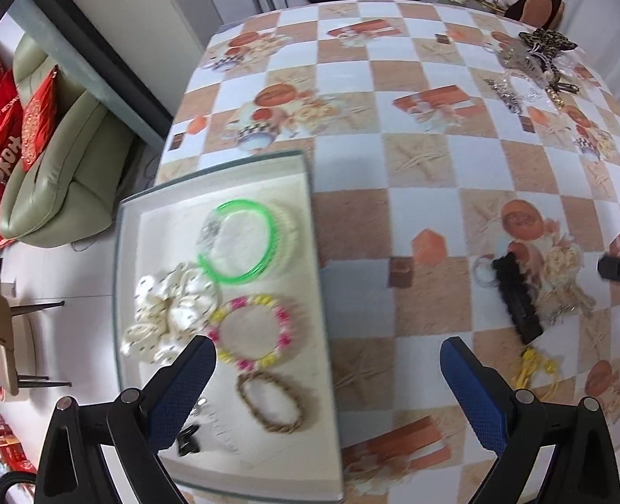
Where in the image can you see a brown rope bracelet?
(271, 401)

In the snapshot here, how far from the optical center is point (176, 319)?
206 mm

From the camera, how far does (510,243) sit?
0.198m

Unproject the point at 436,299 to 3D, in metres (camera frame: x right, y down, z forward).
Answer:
(0.102, 0.039, 0.202)

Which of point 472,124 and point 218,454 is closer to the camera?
point 218,454

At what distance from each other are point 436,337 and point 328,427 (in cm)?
11.6

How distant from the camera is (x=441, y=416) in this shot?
0.177 m

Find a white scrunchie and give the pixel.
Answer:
[170, 311]

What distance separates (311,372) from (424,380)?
0.093 metres

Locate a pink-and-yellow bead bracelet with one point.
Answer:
(252, 332)

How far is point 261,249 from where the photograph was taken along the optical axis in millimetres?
237

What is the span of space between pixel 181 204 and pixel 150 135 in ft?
2.842

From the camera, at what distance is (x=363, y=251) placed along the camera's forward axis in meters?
0.224

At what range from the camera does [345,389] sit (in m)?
0.199

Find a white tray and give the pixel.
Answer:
[219, 169]

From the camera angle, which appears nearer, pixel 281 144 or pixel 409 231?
pixel 409 231

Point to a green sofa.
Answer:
(59, 171)

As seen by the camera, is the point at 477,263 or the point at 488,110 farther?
the point at 488,110

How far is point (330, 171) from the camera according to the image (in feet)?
0.812

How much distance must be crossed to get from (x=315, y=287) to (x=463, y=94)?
27.9 centimetres

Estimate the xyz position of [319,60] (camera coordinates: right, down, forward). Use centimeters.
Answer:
(0.7, -25.1, 29.2)

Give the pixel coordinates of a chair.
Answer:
(2, 339)

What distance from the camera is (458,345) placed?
90mm
